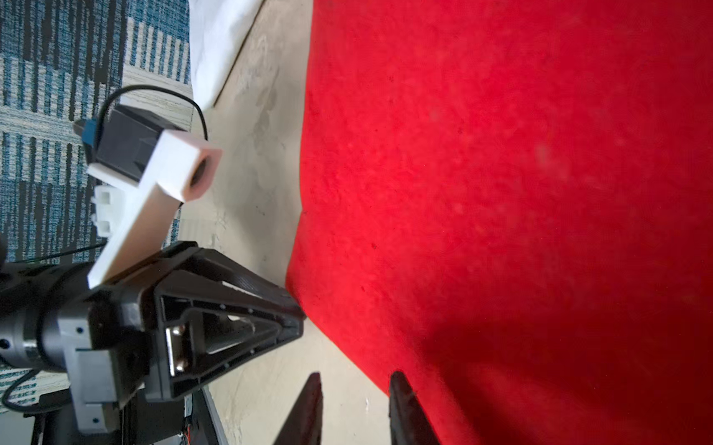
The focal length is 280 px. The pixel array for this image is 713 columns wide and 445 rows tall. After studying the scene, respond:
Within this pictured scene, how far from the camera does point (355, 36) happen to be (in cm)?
13.4

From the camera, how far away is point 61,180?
47.5 centimetres

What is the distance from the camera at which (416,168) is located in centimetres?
11.1

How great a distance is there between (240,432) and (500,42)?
1.101 ft

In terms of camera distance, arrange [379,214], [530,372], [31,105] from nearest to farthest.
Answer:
[530,372] < [379,214] < [31,105]

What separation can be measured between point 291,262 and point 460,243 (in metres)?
0.125

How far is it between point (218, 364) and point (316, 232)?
0.091m

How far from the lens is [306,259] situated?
17.8 centimetres

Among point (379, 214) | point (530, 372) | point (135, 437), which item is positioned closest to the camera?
point (530, 372)

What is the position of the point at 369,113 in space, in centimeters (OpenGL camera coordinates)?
(0.6, 4.7, -13.0)

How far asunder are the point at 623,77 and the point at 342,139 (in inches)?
4.16

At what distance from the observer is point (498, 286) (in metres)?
0.092

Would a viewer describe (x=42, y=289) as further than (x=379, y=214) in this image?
Yes

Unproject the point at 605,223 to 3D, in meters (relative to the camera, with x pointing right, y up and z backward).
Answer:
(0.061, 0.000, -0.069)

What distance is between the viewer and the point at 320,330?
6.89 inches

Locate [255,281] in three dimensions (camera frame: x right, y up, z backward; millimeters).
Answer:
(-66, -36, -183)

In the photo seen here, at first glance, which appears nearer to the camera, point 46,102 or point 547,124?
point 547,124

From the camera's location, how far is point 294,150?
0.721ft

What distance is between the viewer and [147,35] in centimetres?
48.9

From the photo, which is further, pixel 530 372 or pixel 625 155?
pixel 530 372

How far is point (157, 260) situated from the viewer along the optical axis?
0.171 meters

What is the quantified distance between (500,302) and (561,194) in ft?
0.120

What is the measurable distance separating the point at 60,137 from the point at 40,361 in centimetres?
49.2
